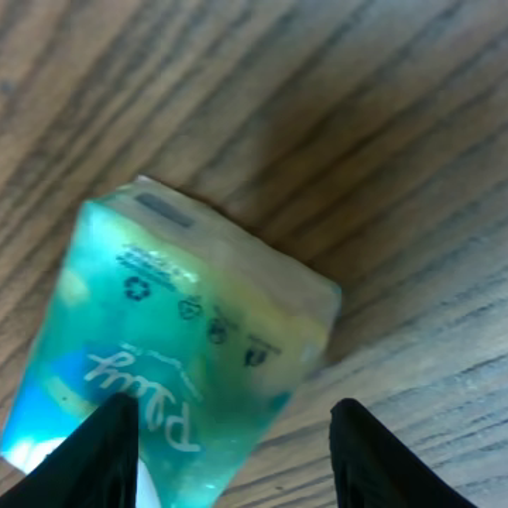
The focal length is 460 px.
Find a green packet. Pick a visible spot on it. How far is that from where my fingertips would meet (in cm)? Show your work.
Where the fingertips would meet: pixel (245, 419), depth: about 9.5 cm
Green packet: pixel (189, 318), depth: about 8.2 cm
Forward = object depth - fingertip depth = 8.2 - 9.5 = -1.3 cm
Right of the fingertips: about -1.0 cm
Down from the fingertips: about -2.3 cm
Straight-line distance = sqrt(forward^2 + right^2 + down^2) = sqrt((-1.3)^2 + (-1.0)^2 + (-2.3)^2) = 2.8 cm
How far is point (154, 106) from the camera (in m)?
0.098
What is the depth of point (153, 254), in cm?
8.2
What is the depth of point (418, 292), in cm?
9.9
